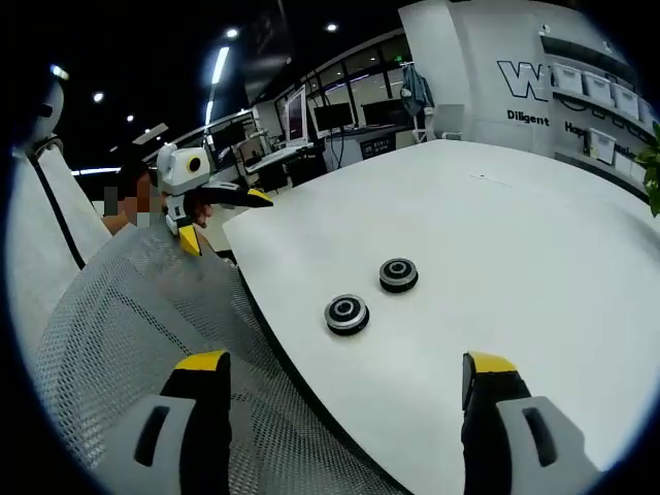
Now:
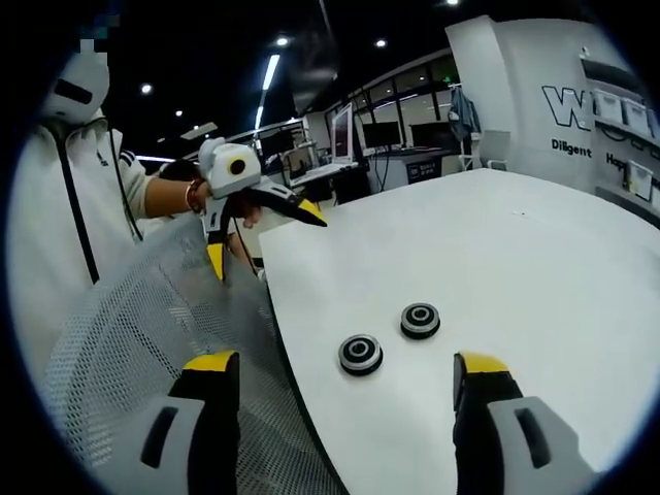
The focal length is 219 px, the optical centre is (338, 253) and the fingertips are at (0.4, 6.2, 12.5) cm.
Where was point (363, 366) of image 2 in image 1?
[350, 325]
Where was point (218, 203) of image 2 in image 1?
[177, 199]
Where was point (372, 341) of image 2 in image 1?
[357, 300]
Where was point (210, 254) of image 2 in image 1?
[184, 235]
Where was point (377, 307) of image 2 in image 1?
[353, 267]
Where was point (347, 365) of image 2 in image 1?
[334, 325]
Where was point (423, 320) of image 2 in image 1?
[401, 273]
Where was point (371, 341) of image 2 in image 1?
[356, 300]
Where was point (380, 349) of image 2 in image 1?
[365, 306]
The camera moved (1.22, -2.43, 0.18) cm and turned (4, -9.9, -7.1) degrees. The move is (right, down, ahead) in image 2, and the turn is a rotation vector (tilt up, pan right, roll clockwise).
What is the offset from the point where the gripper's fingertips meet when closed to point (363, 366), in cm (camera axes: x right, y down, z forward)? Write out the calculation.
Same point in image 1: (350, 325)
Lens distortion: too large to triangulate
Depth ≈ 18.4 cm
Right of the camera ≈ 2.3 cm
Down from the camera ≈ 10.6 cm
From the fingertips = (right, down, depth) - fingertips = (2.3, 10.6, 18.4) - (0.4, 6.2, 12.5) = (1.9, 4.4, 5.9) cm
Between the fingers? no
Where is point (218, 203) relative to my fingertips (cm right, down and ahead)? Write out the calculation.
Same point in image 1: (177, 199)
Lens distortion: too large to triangulate
Depth ≈ 26.6 cm
Right of the camera ≈ -16.8 cm
Down from the camera ≈ -6.9 cm
From the fingertips = (right, down, depth) - fingertips = (-16.8, -6.9, 26.6) - (0.4, 6.2, 12.5) = (-17.2, -13.1, 14.1) cm
Between the fingers? no
